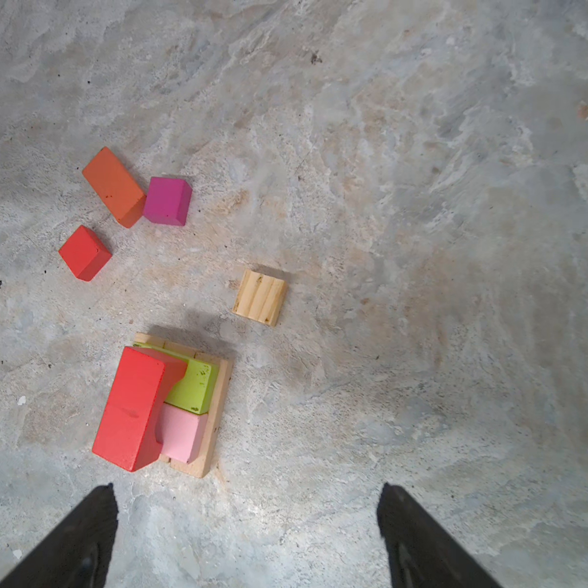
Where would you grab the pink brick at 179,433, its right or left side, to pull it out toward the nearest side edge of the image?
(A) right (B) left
(B)

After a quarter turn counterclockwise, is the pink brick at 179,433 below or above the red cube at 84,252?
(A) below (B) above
(B)

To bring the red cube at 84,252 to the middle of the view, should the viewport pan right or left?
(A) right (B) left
(B)

